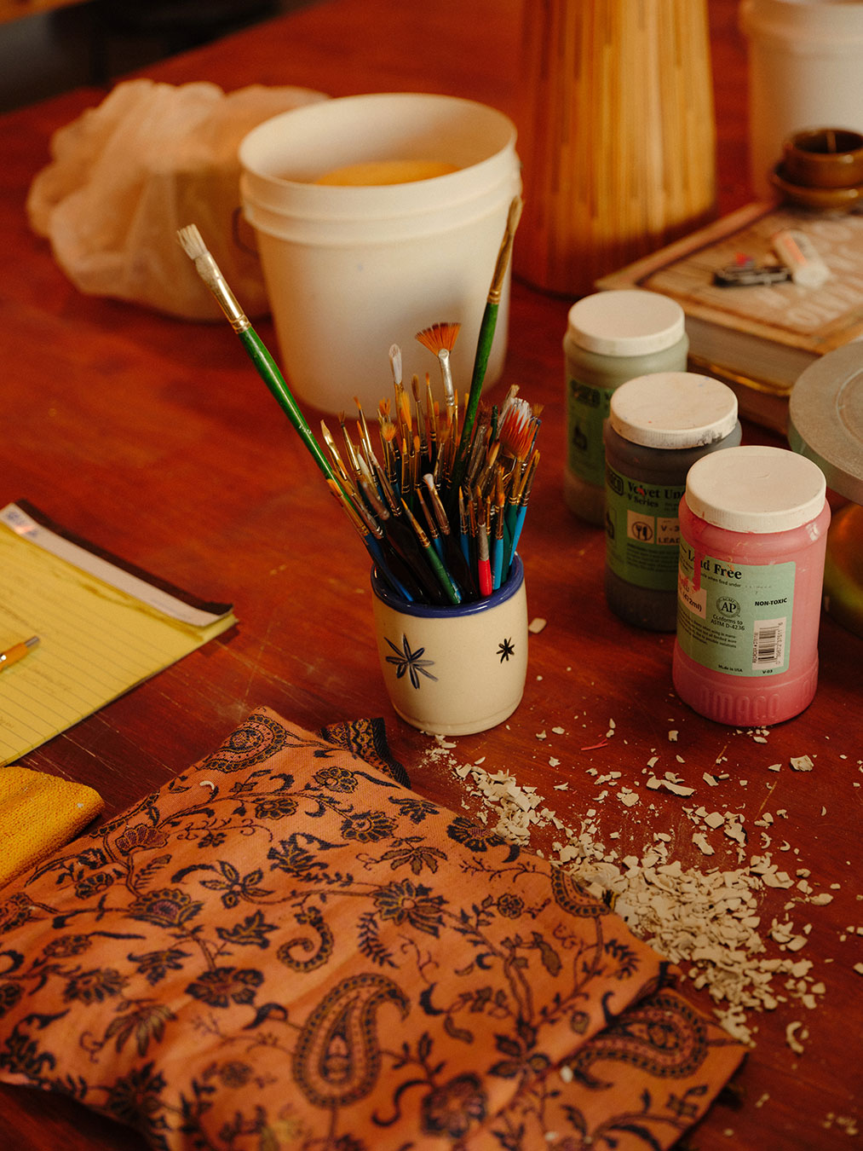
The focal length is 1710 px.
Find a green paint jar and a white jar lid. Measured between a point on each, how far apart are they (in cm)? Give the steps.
Green paint jar: pixel (657, 485), depth ≈ 96.9 cm
White jar lid: pixel (755, 489), depth ≈ 89.7 cm
Difference in the image plane ≈ 4.2 cm
Depth difference = 96.9 − 89.7 = 7.2 cm
Distance = √(difference in the image plane² + depth difference²) = √(4.2² + 7.2²) = 8.3 cm
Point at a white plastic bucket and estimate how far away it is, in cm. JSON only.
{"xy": [377, 239], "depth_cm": 114.0}
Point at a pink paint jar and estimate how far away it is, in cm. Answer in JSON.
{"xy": [750, 586], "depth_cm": 89.3}
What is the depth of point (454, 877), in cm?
82.7
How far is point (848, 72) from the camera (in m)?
1.32
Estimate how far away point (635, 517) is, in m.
0.99
